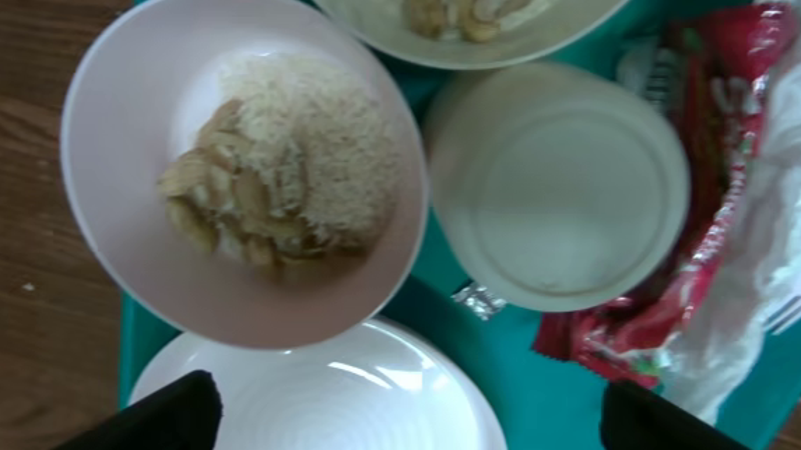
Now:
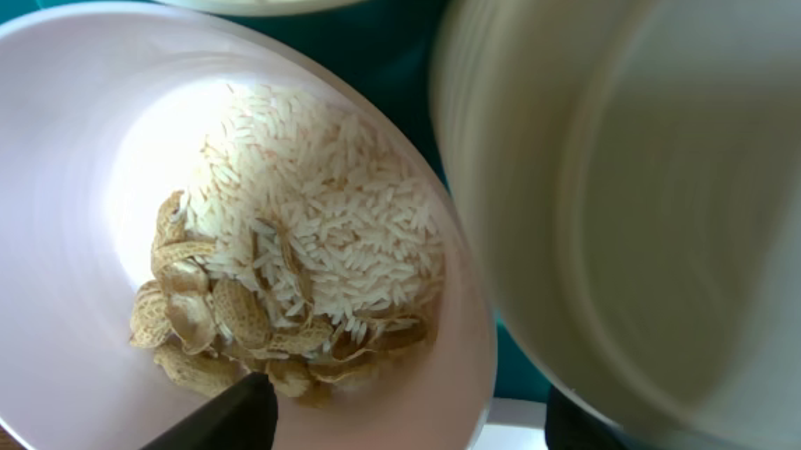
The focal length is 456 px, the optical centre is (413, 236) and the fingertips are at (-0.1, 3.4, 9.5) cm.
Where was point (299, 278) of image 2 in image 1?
[303, 188]
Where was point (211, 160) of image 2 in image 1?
[273, 92]
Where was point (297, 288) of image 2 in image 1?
[299, 193]
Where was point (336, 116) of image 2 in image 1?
[366, 103]
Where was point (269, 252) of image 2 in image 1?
[291, 164]
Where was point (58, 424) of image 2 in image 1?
[99, 214]
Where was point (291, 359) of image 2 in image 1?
[268, 240]
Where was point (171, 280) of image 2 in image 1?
[213, 155]
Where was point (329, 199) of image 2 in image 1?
[341, 148]
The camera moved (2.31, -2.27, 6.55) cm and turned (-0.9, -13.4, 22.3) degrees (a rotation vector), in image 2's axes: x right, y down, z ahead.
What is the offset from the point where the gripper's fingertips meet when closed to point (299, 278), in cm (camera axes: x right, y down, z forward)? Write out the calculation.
Match in image 1: (303, 188)
Lens distortion: small
With the camera's turn undone = (303, 188) rotated by (0.9, 13.4, -22.3) degrees = (398, 206)
Parallax in x = 398 − 299 = 99 px
Pixels from centre = 398 − 413 = -15 px
Depth = (focal length × move right − pixels from centre × move ahead) / parallax = (456 × 2.31 − (-15) × 6.55) / 99 = (1053.36 − (-98.25)) / 99 = 1151.61 / 99 = 11.6 cm
Right of the camera = (x − centre x) × depth / focal length = (299 − 413) × 11.6 / 456 = -2.9 cm
Down from the camera = (y − centre y) × depth / focal length = (278 − 236) × 11.6 / 456 = 1.1 cm
From the fingertips = (right, down, depth) − fingertips = (-2.9, 1.1, 11.6) − (-0.1, 3.4, 9.5) = (-2.8, -2.3, 2.1) cm
If I closed now, would that point be between the fingertips? no
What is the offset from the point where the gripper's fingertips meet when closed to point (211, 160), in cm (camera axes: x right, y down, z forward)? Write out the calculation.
Match in image 1: (273, 92)
Lens distortion: small
With the camera's turn undone = (273, 92) rotated by (0.9, 13.4, -22.3) degrees = (338, 133)
Parallax in x = 338 − 211 = 127 px
Pixels from centre = 338 − 413 = -75 px
Depth = (focal length × move right − pixels from centre × move ahead) / parallax = (456 × 2.31 − (-75) × 6.55) / 127 = (1053.36 − (-491.25)) / 127 = 1544.61 / 127 = 12.2 cm
Right of the camera = (x − centre x) × depth / focal length = (211 − 413) × 12.2 / 456 = -5.4 cm
Down from the camera = (y − centre y) × depth / focal length = (160 − 236) × 12.2 / 456 = -2.0 cm
From the fingertips = (right, down, depth) − fingertips = (-5.4, -2.0, 12.2) − (-0.1, 3.4, 9.5) = (-5.3, -5.4, 2.7) cm
If I closed now, would that point be between the fingertips? no
